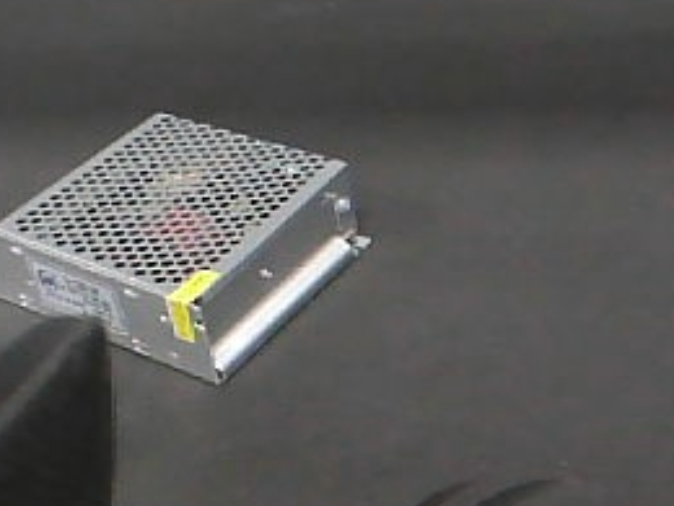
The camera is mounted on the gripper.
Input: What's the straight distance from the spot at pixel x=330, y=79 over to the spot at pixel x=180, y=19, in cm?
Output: Around 13 centimeters.
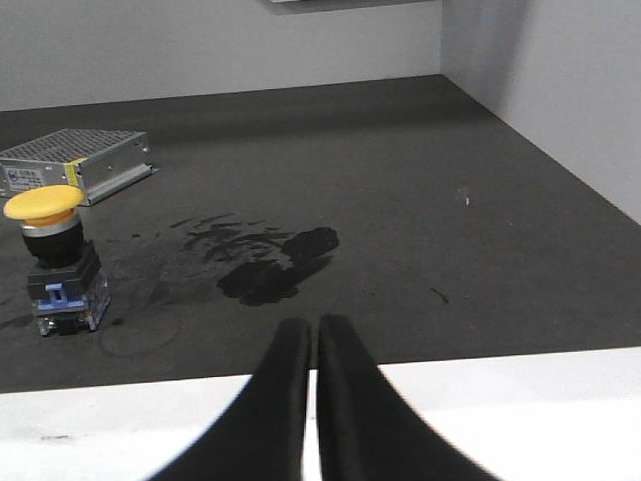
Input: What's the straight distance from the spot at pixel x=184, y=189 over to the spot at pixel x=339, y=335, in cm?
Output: Around 44 centimeters.
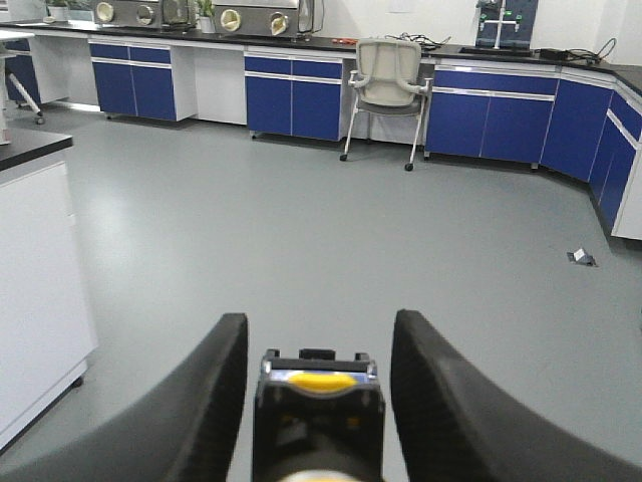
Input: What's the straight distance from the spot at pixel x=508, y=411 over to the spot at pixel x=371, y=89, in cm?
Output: Around 351 centimeters.
